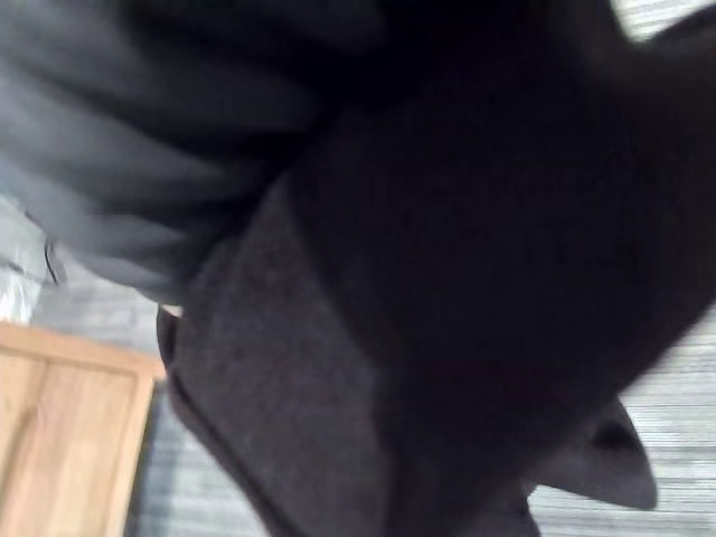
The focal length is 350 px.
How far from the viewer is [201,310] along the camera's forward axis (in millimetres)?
73

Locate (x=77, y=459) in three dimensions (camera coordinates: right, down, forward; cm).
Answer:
(-36.4, 24.0, 48.8)

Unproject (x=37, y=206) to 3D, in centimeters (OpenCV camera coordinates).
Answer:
(-5.2, -1.4, 6.0)

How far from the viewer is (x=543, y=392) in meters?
0.053

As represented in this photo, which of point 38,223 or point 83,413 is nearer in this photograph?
point 38,223

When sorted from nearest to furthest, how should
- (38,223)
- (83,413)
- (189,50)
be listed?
(189,50) < (38,223) < (83,413)

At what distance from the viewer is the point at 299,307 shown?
0.065 meters

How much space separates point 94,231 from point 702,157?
0.325 feet

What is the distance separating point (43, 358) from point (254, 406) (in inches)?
21.13

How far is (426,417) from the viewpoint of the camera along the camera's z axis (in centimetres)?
5.8

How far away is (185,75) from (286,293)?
1.45 inches

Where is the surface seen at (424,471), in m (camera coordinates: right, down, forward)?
(0.013, 0.029, 0.055)

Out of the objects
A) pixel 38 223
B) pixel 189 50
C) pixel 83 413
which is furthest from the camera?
pixel 83 413

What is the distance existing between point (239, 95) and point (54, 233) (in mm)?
47

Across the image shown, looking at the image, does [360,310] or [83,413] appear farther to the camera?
[83,413]

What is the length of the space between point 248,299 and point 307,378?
19mm

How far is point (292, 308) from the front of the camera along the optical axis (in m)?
0.066

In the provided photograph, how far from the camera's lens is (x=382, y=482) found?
58mm

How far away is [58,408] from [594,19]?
0.621m

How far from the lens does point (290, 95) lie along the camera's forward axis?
0.175ft

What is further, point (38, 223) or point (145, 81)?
point (38, 223)

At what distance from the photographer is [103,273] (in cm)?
7.7

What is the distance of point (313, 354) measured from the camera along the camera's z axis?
63mm
